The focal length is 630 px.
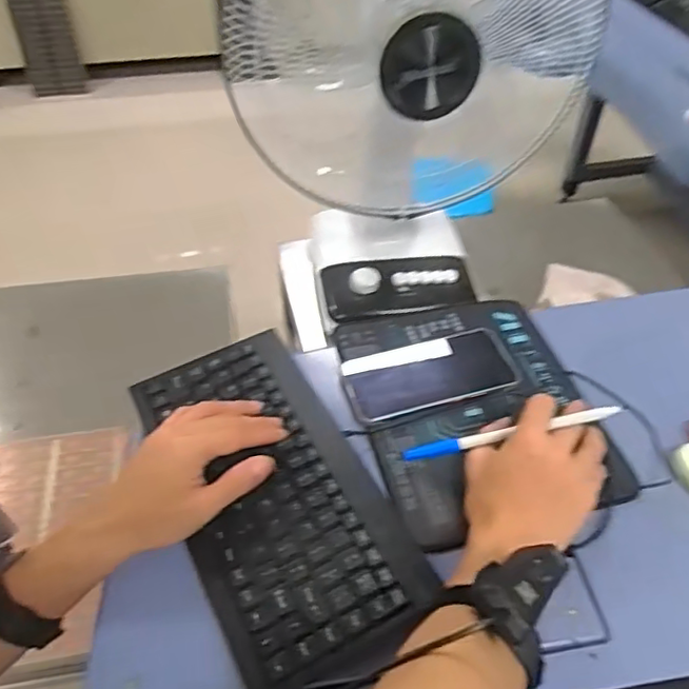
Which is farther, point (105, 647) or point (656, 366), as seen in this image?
point (656, 366)

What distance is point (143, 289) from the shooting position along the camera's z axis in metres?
1.063

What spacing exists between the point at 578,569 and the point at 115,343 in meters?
0.771

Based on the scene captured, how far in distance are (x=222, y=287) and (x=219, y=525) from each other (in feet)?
2.087

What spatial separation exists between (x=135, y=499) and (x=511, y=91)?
0.670 meters

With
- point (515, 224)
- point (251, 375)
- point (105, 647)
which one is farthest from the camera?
point (515, 224)

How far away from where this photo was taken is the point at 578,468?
0.474m

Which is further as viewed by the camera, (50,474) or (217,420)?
(50,474)

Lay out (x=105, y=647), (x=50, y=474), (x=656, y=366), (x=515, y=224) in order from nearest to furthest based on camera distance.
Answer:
(x=105, y=647)
(x=656, y=366)
(x=50, y=474)
(x=515, y=224)

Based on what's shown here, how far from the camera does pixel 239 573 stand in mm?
450

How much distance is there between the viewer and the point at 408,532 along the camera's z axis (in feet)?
1.628

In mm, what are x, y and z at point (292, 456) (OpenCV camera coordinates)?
(-42, 91, 513)

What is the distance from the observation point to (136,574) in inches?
18.18

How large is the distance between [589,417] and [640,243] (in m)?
1.039

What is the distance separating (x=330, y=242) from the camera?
3.680 feet

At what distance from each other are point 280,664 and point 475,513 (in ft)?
0.565

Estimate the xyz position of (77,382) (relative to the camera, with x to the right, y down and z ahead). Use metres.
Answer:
(-0.400, 0.058, 0.947)

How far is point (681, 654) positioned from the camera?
43.8 cm

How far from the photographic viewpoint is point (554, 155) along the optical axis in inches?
88.26

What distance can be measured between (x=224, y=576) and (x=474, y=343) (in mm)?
321

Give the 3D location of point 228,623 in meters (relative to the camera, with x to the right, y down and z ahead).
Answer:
(-0.080, 0.191, 0.434)

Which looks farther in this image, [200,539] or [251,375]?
[251,375]

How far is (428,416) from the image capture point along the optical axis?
56.7cm
